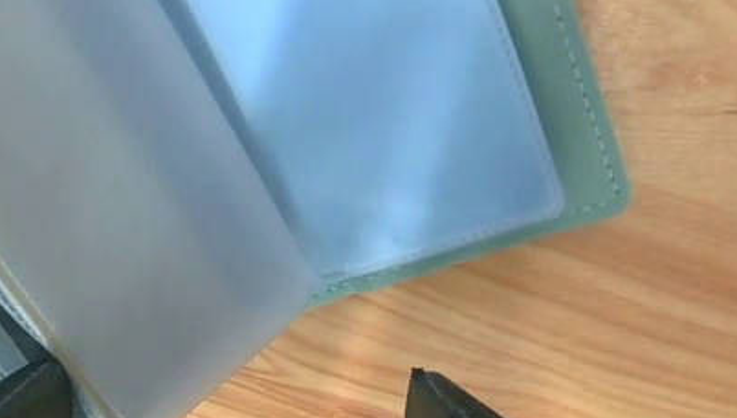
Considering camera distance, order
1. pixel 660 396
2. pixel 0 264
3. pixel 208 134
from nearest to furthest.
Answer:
pixel 0 264 < pixel 208 134 < pixel 660 396

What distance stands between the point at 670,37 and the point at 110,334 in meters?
0.114

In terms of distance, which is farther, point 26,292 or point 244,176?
point 244,176

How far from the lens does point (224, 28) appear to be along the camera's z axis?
15.3 centimetres

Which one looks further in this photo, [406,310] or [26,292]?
[406,310]

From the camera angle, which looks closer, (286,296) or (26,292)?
(26,292)

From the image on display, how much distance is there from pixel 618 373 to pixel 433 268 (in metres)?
0.047

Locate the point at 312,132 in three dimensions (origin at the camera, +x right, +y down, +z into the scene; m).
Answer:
(-0.012, -0.015, 0.157)

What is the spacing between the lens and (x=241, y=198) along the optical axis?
15.8 cm

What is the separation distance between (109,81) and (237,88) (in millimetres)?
25

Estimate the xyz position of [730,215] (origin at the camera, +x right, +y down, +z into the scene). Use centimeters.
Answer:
(6.9, 0.2, 16.2)

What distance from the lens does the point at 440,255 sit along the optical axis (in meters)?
0.166

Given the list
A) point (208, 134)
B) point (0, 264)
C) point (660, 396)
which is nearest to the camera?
point (0, 264)

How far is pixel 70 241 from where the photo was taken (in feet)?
0.445

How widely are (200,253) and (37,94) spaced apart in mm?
42

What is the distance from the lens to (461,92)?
0.154 m

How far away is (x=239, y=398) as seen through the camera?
0.614ft

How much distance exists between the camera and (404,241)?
164 mm

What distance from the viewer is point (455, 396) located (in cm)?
12.3

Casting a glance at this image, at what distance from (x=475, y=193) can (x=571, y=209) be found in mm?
20

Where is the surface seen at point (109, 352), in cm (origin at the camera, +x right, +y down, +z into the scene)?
(-4.8, 2.6, 13.9)

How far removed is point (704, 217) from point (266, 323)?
0.290 ft

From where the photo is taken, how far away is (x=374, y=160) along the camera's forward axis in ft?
0.521
